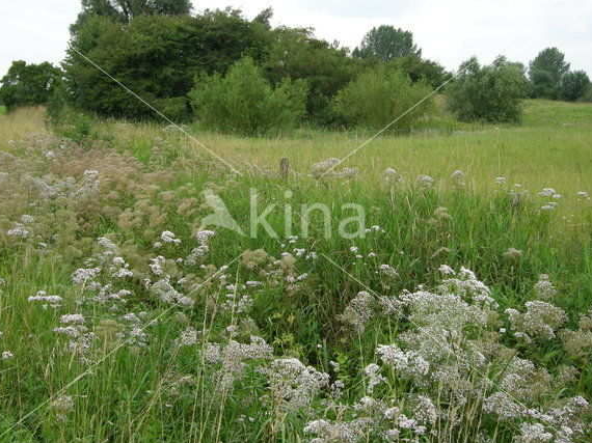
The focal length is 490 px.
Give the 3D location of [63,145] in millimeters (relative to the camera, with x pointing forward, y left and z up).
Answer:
(9504, 4594, 1500)

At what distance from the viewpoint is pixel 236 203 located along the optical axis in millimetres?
5687

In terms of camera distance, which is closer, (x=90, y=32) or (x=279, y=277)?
(x=279, y=277)

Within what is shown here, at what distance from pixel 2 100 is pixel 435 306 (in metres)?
37.2

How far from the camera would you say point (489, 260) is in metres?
4.31

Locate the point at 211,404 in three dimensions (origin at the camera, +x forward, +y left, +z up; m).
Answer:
(2.36, 0.41, -0.88)

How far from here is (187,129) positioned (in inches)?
589

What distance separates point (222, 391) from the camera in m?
2.45

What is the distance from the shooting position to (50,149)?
9.09 metres

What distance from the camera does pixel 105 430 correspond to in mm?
2339

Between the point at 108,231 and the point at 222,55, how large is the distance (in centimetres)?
2381

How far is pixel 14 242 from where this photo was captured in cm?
426

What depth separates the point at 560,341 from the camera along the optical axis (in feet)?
11.2

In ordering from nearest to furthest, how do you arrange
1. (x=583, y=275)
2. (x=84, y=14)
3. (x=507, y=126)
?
(x=583, y=275) < (x=507, y=126) < (x=84, y=14)

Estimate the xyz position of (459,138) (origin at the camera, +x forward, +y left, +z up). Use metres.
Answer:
(14.32, -4.76, 2.42)

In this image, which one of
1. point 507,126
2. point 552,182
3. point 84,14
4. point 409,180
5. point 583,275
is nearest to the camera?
point 583,275

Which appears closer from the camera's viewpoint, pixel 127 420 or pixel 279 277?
pixel 127 420

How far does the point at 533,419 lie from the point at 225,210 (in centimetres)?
357

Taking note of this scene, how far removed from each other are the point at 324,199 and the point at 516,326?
2.63m

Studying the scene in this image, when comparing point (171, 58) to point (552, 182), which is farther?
point (171, 58)

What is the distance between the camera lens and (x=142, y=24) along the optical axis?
26285 mm

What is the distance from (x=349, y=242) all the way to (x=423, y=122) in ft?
63.4

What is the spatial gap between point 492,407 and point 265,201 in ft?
12.4
